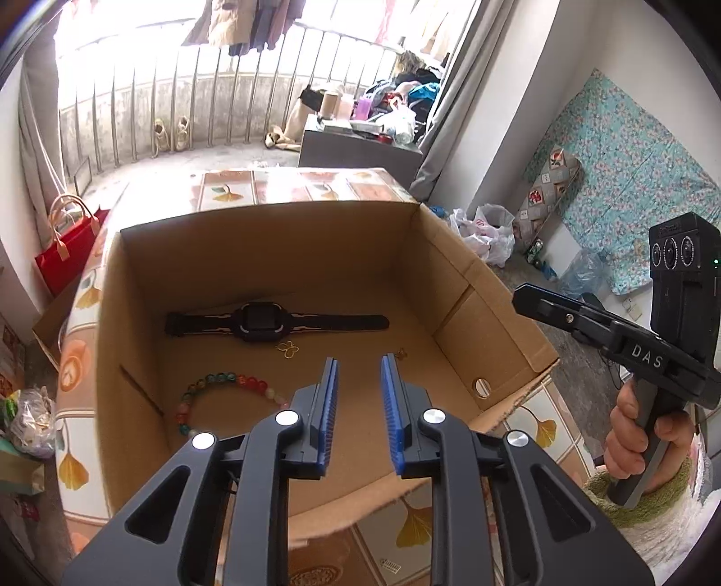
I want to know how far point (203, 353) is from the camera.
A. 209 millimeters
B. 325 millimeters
A.

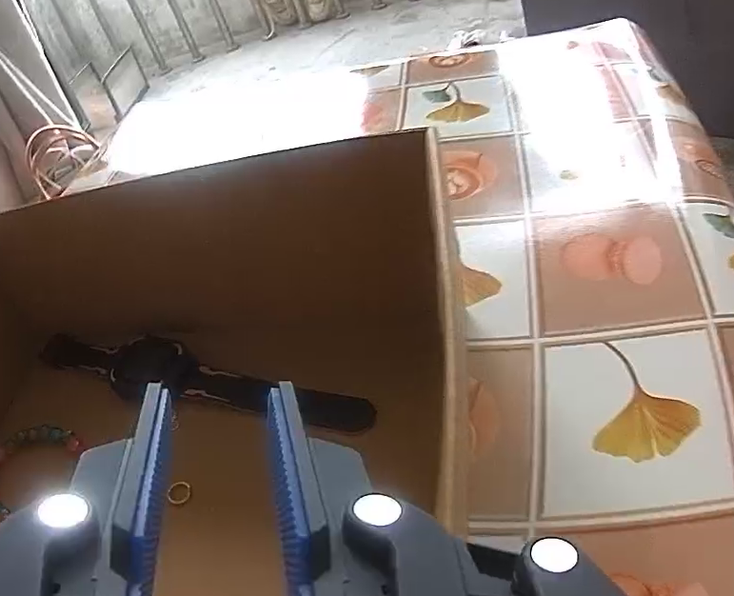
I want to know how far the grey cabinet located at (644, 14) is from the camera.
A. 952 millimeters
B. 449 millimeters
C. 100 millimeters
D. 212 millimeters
A.

